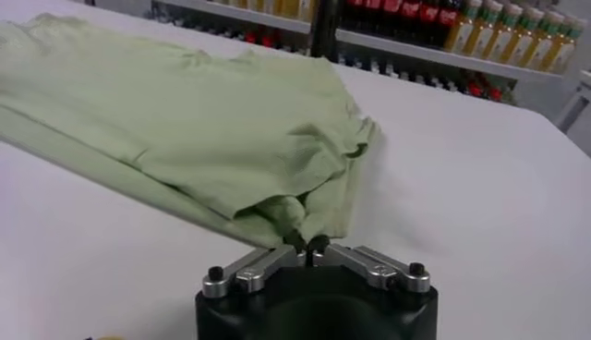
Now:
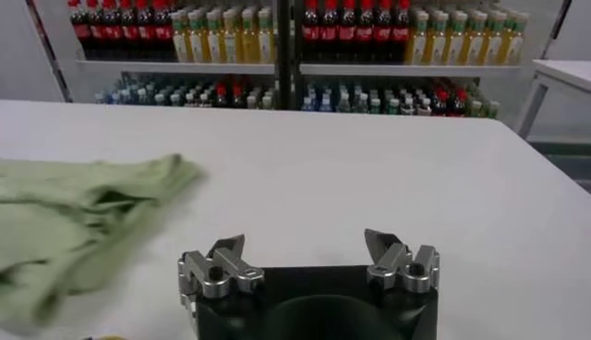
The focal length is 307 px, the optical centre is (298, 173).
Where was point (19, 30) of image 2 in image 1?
out of view
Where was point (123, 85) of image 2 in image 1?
[151, 16]
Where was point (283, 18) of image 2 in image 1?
out of view
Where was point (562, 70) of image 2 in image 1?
out of view
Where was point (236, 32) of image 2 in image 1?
out of view
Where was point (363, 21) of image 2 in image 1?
out of view
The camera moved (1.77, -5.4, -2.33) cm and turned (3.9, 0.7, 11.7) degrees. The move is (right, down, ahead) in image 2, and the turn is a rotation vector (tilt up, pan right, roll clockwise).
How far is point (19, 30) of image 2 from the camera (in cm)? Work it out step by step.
Same point in image 1: out of view, so can't triangulate
Depth: about 186.2 cm
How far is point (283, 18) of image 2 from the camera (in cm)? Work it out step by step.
Same point in image 1: out of view, so can't triangulate
Depth: about 109.7 cm
